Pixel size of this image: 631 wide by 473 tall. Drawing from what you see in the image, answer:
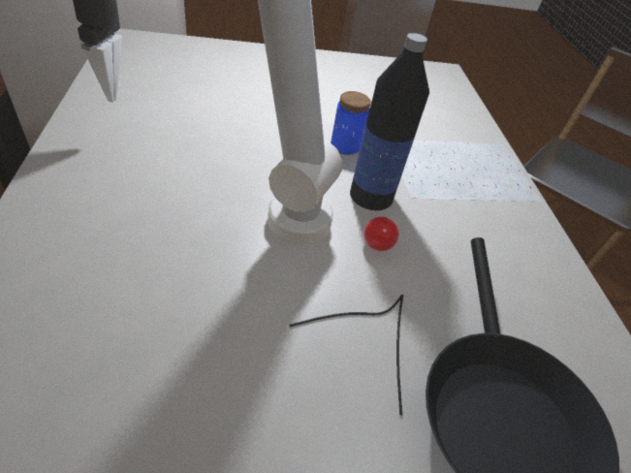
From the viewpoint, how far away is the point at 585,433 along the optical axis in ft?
1.892

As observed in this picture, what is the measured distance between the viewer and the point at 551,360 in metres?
0.623

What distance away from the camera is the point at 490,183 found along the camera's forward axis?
38.22 inches

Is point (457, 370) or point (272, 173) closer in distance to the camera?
point (457, 370)

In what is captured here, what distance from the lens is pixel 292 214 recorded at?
0.754 metres

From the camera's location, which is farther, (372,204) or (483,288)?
(372,204)

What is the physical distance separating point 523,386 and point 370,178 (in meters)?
0.412

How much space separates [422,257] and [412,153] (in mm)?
319

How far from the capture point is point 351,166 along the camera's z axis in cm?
94.8

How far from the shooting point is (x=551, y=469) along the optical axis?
21.78 inches

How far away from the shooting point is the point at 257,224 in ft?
2.595

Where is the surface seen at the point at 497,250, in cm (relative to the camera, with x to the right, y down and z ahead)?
(33.7, 2.6, 82.5)

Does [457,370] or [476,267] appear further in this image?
[476,267]

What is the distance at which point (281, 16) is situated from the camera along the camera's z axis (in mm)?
550

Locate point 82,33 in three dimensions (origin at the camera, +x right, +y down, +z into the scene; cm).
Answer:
(-36.7, -32.1, 71.4)

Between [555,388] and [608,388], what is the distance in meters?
0.100

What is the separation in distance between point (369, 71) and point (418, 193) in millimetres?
532
